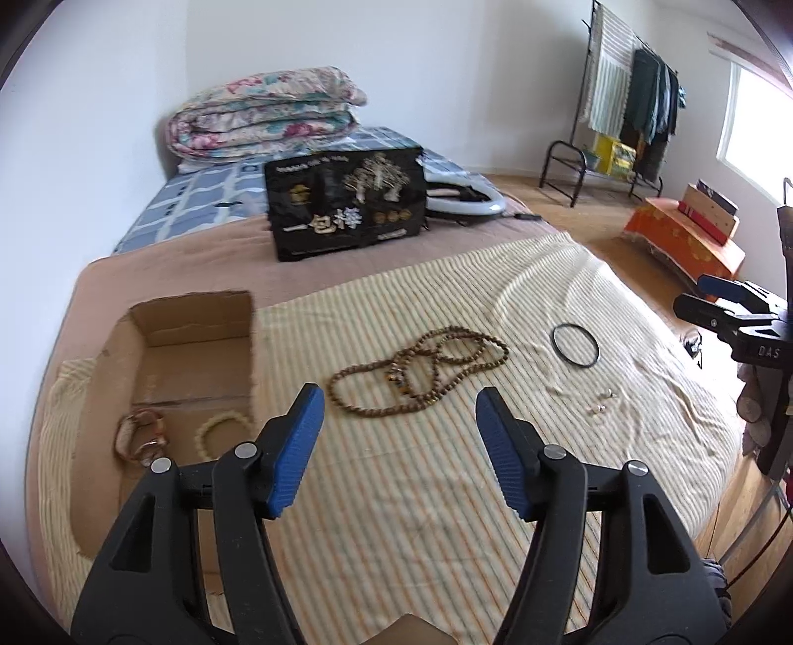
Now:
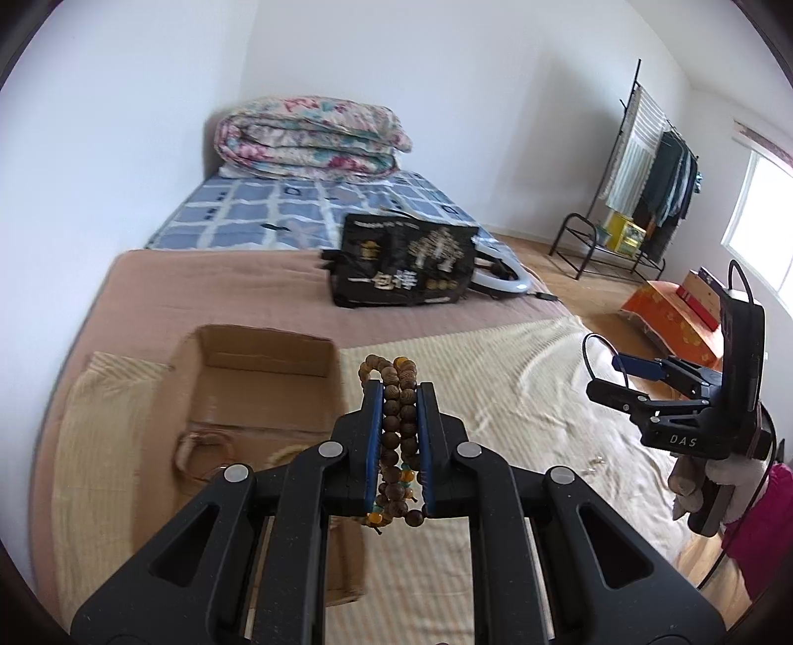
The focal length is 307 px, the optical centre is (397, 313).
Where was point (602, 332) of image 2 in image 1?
[607, 256]
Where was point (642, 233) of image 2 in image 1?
[633, 153]
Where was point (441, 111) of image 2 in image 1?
[396, 62]
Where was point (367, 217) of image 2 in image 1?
[290, 160]
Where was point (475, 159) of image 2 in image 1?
[442, 102]
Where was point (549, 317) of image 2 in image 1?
[531, 236]
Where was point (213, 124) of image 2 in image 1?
[162, 126]
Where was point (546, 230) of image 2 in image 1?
[531, 163]
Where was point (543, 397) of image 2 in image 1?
[529, 323]
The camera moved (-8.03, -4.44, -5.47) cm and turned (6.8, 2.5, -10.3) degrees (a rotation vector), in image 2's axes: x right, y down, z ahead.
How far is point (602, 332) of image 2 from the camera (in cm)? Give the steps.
Same point in image 1: (607, 256)
Lens distortion: too large to triangulate
Depth ≈ 133.3 cm
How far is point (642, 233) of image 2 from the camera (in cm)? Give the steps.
Same point in image 1: (633, 153)
Lens distortion: too large to triangulate
Depth ≈ 181.1 cm
